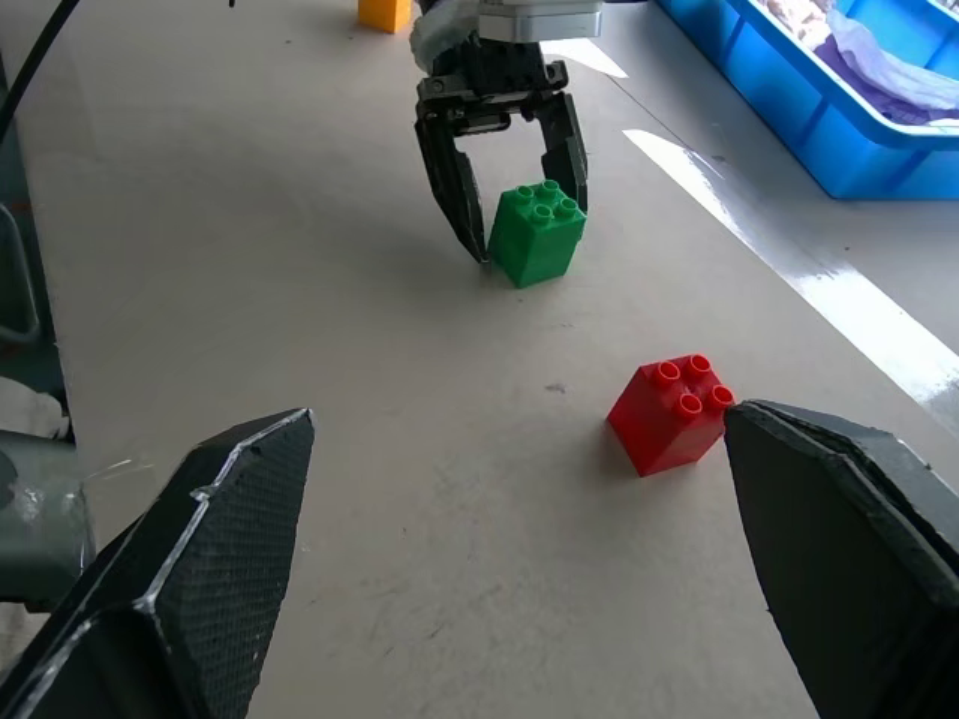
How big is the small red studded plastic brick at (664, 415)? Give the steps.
True size ≈ 4.4 cm
Edges: (620, 441), (720, 384)
Size in the image = sqrt((720 - 620)^2 + (441 - 384)^2) = 115 px
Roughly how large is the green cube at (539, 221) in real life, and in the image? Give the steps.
True size ≈ 5.4 cm
Edges: (522, 286), (550, 180)
Size in the image = sqrt((550 - 522)^2 + (286 - 180)^2) = 110 px
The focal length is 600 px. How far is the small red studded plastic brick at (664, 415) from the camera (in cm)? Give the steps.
Distance = focal length * true size / size in the image = 600 * 4.4 / 115 = 23.0 cm
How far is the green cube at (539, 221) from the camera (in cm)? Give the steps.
Distance = focal length * true size / size in the image = 600 * 5.4 / 110 = 29.5 cm
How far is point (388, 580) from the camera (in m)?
0.19
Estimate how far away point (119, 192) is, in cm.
28.2
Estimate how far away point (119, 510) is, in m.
0.19
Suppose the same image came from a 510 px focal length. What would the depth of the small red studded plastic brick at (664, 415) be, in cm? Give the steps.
Distance = focal length * true size / size in the image = 510 * 4.4 / 115 = 19.5 cm
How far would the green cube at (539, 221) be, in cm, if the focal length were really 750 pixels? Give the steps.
Distance = focal length * true size / size in the image = 750 * 5.4 / 110 = 36.8 cm
